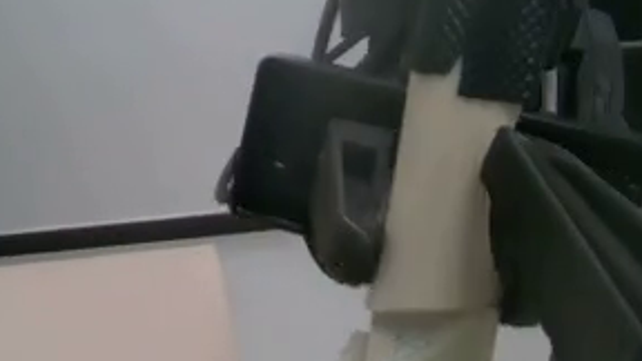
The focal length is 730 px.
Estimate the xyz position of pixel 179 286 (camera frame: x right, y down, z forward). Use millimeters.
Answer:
(-166, 123, 831)

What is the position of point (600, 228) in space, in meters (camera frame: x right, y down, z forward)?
(0.037, 0.007, 0.109)

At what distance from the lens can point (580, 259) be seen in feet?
0.34

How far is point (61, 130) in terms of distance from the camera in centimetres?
170.2

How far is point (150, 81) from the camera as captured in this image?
72.03 inches

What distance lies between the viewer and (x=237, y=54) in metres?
1.91

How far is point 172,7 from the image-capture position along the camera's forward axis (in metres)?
1.80

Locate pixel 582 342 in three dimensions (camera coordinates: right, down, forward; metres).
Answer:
(0.034, 0.021, 0.105)

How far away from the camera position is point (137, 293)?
812mm

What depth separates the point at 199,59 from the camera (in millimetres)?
1872

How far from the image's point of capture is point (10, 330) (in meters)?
0.73

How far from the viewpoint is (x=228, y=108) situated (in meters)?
1.94
